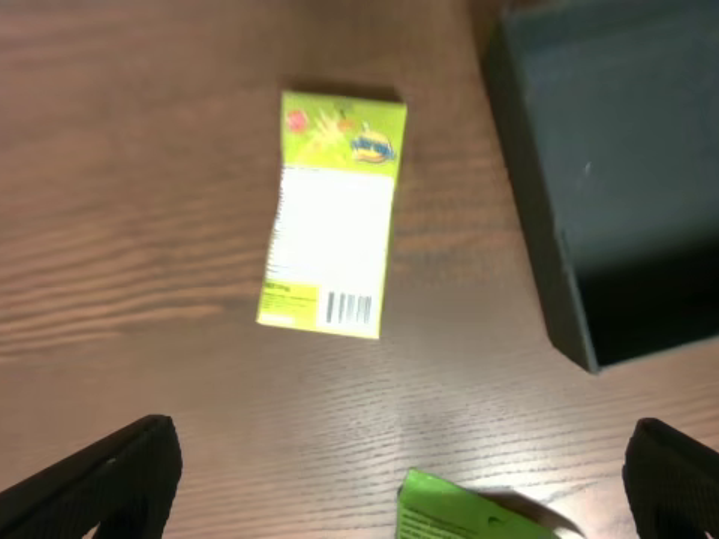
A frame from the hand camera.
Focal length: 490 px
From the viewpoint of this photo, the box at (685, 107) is 329 millimeters away.
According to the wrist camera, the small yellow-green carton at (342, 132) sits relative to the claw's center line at 16 millimeters up.
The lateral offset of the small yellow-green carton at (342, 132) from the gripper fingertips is 34 millimeters to the left.
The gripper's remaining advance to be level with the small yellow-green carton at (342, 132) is 241 millimeters.
